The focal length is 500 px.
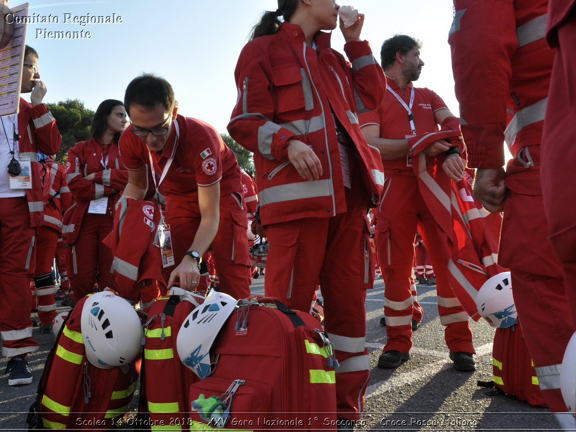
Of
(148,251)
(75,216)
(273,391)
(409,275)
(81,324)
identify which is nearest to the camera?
(273,391)

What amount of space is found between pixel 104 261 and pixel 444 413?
362 cm

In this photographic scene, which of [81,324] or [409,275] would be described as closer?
[81,324]

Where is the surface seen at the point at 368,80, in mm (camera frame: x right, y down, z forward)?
(480, -816, 2994)

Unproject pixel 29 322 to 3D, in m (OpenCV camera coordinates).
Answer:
(-2.04, 0.84, 3.87)

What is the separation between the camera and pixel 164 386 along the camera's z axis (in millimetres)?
2291

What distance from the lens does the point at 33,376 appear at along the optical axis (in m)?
3.81

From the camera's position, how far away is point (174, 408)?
2.28 m

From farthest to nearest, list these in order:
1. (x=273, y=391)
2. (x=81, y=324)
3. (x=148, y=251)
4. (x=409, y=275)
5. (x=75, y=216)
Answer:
(x=75, y=216)
(x=409, y=275)
(x=148, y=251)
(x=81, y=324)
(x=273, y=391)

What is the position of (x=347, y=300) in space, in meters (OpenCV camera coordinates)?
(0.32, 0.46, 2.67)

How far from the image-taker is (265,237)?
296cm

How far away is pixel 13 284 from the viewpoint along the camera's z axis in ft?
12.6

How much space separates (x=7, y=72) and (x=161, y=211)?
4.59 feet

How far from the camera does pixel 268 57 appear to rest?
270cm

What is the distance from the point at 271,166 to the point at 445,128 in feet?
7.04

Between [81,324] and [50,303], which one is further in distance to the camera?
[50,303]

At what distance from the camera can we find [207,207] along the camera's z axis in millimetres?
3265

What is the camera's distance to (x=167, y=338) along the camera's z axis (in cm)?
236

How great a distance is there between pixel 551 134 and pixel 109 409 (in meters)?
2.39

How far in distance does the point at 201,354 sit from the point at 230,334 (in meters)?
0.15

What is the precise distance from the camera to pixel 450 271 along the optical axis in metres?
3.70

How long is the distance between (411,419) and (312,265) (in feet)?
3.27

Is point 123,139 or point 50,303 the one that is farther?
point 50,303
